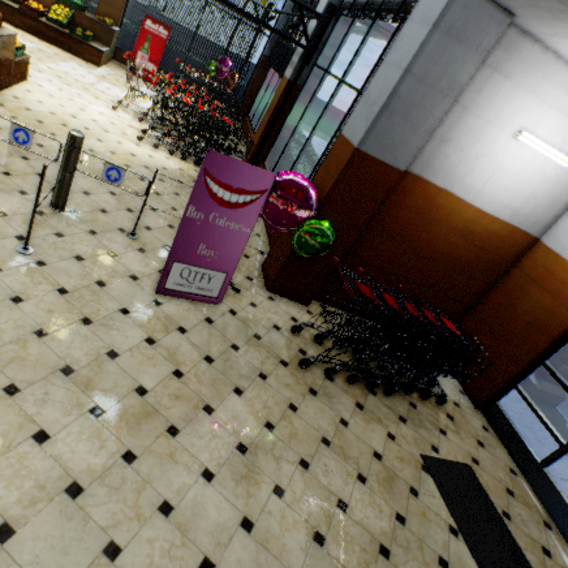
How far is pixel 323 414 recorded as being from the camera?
14.7 feet

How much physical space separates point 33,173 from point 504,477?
23.1 feet

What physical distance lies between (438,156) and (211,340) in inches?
143

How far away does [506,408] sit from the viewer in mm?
6873

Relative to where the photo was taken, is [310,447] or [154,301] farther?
[154,301]

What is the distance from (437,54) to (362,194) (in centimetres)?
163

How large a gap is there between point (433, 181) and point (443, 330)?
2.01 m

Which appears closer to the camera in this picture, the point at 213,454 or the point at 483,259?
the point at 213,454

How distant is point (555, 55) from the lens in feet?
16.4

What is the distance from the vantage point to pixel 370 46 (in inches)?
2864

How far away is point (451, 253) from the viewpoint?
6348mm

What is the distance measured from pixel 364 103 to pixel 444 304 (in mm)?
3391

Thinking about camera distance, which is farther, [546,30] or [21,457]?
[546,30]

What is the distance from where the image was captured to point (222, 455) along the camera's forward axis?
340 cm

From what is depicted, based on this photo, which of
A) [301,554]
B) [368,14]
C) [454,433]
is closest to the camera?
[301,554]

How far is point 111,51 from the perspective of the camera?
39.1ft

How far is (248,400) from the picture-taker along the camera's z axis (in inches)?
159

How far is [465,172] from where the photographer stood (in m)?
5.65

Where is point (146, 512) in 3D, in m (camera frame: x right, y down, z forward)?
(-0.93, 1.53, 2.72)

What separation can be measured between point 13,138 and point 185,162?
434 cm

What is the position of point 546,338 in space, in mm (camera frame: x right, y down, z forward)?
(3316, 691, 5824)

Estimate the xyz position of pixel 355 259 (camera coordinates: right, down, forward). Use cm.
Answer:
(98, -35, 616)

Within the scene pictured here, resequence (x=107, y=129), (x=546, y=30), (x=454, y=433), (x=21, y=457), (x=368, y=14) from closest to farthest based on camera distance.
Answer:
(x=21, y=457) < (x=546, y=30) < (x=454, y=433) < (x=368, y=14) < (x=107, y=129)
